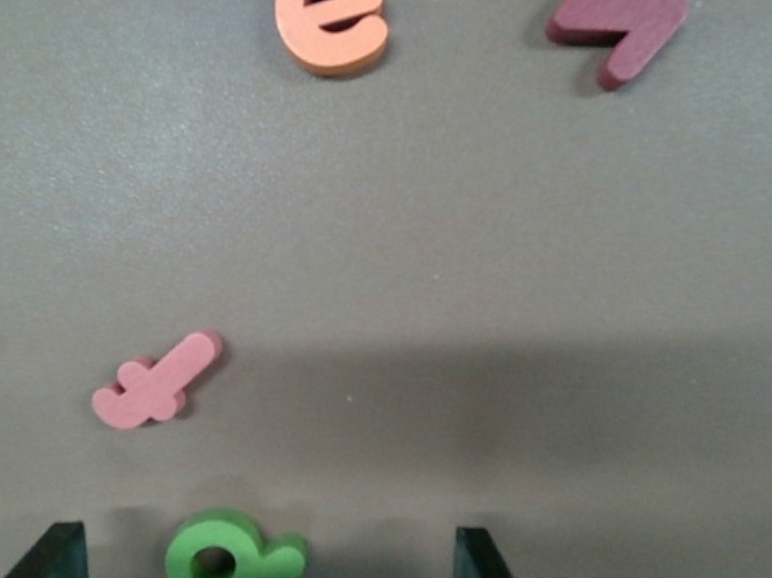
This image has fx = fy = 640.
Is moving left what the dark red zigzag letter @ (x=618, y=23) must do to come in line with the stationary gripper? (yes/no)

yes

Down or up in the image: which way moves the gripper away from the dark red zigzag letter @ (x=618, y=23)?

down

